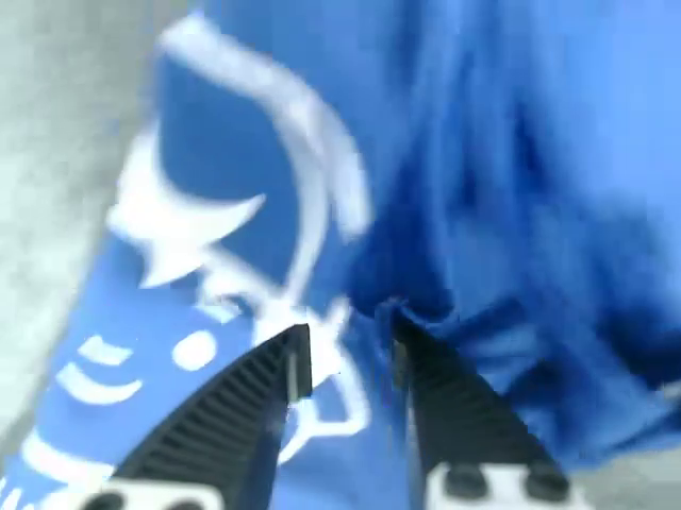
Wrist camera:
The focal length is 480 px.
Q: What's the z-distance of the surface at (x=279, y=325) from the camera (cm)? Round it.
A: approx. 14 centimeters
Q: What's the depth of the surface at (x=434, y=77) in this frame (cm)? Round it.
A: approx. 11 centimeters
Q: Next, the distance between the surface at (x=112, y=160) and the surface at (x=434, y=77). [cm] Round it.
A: approx. 8 centimeters
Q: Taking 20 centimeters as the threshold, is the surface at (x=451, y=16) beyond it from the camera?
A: no
